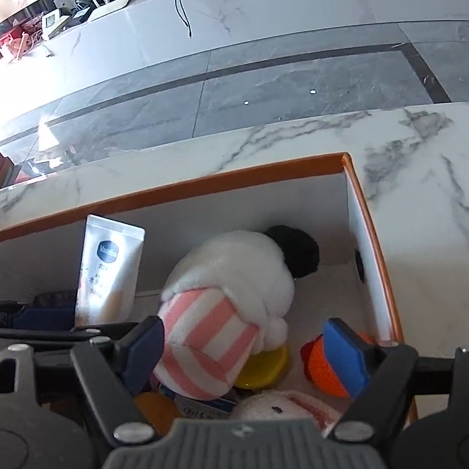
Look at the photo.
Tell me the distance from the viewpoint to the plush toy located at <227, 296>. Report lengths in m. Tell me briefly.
Seen from the camera, the plush toy located at <227, 296> lies at a depth of 0.192m.
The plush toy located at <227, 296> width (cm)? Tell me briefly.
The span of the plush toy located at <227, 296> from edge to edge is 7.5cm.
